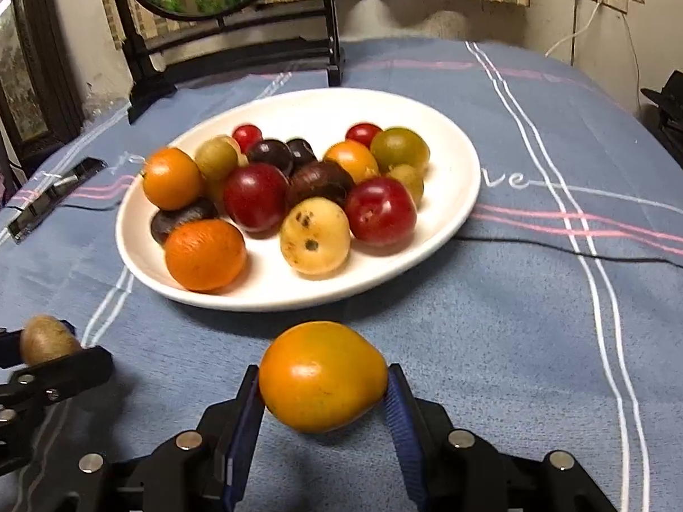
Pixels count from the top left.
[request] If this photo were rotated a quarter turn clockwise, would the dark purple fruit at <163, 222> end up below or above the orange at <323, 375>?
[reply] Above
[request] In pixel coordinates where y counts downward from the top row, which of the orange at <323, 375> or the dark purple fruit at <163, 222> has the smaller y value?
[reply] The dark purple fruit
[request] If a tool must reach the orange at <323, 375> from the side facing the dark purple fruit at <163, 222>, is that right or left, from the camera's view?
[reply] Left
